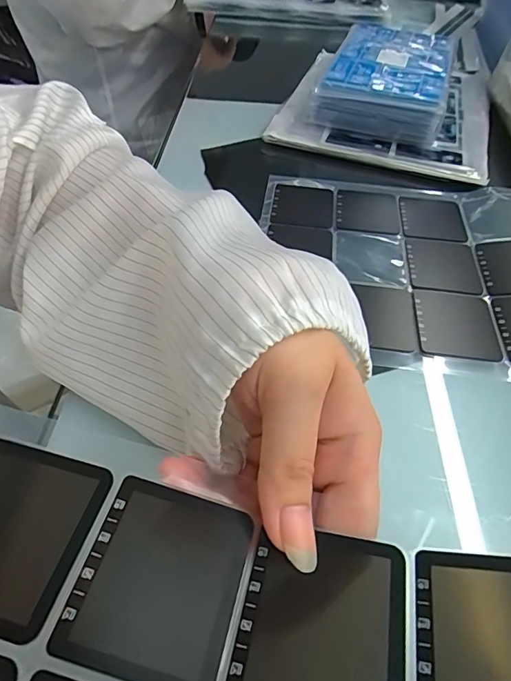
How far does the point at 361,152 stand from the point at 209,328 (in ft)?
1.040

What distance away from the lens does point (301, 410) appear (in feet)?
0.517

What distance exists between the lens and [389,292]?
314 mm

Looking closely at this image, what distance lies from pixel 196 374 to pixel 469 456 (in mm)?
217

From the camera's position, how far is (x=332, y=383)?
168mm

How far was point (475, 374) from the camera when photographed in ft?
0.907

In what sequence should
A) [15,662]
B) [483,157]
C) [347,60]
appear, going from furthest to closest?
[347,60], [483,157], [15,662]

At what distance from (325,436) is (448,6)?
83.7cm

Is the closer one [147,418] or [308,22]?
[147,418]

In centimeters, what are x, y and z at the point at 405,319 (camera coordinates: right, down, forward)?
(9.6, -1.3, 29.5)

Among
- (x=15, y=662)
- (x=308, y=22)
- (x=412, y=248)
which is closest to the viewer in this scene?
(x=15, y=662)

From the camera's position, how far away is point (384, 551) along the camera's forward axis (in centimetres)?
15.7

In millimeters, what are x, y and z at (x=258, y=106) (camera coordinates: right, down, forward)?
(4, -252, 493)

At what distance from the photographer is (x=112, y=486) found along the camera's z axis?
166mm

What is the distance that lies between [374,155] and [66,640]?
0.407m

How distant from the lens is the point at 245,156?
457 millimetres

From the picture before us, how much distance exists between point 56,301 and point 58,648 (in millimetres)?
170

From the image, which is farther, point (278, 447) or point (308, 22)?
point (308, 22)

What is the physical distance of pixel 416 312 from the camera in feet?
0.981

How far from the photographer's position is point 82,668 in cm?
13.3

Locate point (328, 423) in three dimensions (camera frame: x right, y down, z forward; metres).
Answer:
(0.027, 0.030, 0.169)

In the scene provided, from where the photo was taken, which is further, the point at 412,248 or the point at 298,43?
the point at 298,43

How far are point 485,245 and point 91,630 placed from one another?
0.341m
